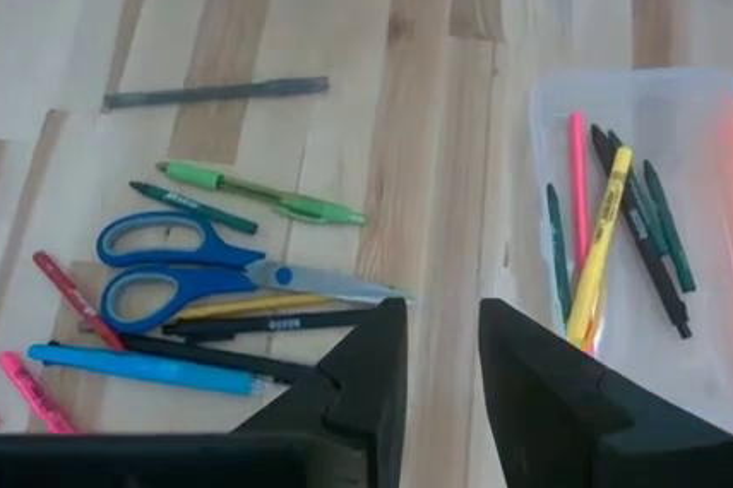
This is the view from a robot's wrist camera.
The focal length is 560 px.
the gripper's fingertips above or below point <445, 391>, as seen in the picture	Above.
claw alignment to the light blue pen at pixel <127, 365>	Left by 0.161 m / down by 0.131 m.
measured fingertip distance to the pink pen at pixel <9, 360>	0.323 m.
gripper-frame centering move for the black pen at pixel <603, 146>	Right by 0.129 m / down by 0.024 m.
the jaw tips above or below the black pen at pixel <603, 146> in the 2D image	Below.
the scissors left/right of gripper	Left.
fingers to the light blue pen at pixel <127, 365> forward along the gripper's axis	0.172 m.
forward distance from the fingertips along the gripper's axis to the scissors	0.210 m.
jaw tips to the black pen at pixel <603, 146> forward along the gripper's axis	0.263 m.
